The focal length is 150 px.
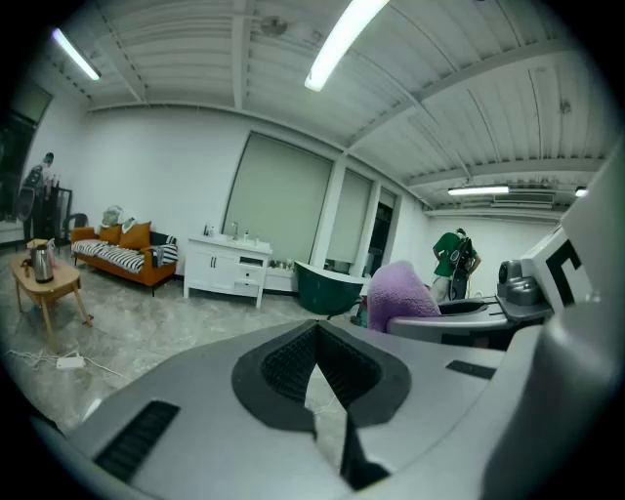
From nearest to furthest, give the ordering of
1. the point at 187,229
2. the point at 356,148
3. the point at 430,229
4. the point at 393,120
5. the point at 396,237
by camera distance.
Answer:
the point at 393,120 < the point at 187,229 < the point at 356,148 < the point at 396,237 < the point at 430,229

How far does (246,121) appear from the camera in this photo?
1.711m

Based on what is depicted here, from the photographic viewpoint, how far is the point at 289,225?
7.912 feet

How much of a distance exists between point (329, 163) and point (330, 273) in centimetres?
201.8

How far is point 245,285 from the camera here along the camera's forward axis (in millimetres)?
1655

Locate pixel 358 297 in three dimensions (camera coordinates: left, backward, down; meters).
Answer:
(-0.697, -2.211, 0.773)

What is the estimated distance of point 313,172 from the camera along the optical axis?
2.434 meters

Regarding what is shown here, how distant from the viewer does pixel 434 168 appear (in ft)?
7.246

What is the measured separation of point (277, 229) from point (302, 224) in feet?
1.422

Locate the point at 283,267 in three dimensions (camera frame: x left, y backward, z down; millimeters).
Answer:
(512, -2377, 304)

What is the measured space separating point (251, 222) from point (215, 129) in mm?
1549

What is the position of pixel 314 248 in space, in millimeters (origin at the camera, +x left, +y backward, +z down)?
(-2, -2573, -3)

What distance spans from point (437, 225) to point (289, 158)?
431.4 cm

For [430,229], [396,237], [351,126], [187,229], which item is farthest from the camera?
[430,229]

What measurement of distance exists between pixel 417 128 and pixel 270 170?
2.337 m

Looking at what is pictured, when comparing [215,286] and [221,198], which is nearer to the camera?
[215,286]

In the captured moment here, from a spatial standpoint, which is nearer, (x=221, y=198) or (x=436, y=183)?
(x=221, y=198)

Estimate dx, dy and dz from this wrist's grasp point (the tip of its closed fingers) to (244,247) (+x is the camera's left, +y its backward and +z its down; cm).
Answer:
(80.3, -146.3, -6.6)

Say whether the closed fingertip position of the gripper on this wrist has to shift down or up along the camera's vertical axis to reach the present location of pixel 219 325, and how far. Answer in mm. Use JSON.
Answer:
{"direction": "down", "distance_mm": 705}

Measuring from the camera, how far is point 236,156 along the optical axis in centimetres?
176.9

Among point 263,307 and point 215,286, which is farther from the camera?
point 263,307

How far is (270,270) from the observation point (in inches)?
86.77

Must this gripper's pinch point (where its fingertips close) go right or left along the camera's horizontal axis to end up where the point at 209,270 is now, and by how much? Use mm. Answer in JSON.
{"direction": "left", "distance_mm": 1214}

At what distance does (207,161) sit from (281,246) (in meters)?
1.722

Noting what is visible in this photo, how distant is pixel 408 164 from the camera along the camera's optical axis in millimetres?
2387

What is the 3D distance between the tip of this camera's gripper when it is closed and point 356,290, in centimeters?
219.5

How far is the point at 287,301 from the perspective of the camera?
2.178 meters
